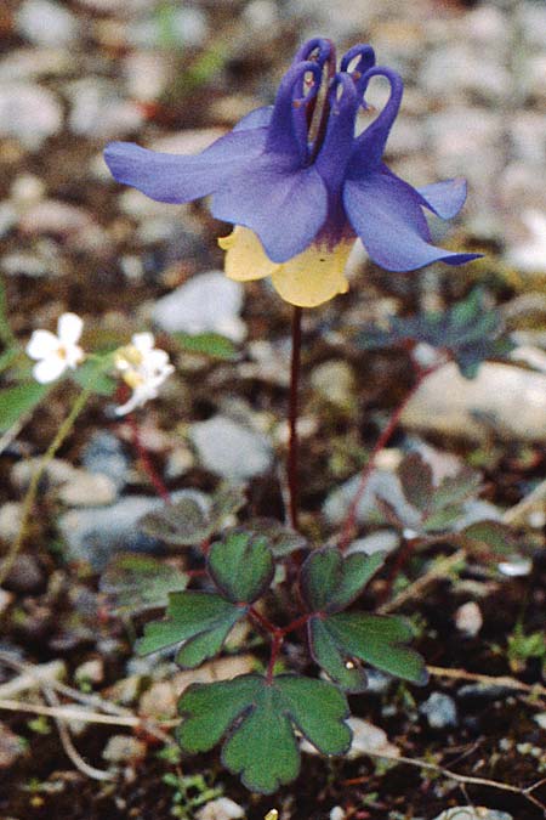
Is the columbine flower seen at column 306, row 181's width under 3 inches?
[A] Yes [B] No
[A]
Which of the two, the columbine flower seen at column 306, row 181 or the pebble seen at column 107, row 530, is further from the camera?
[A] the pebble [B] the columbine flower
[A]
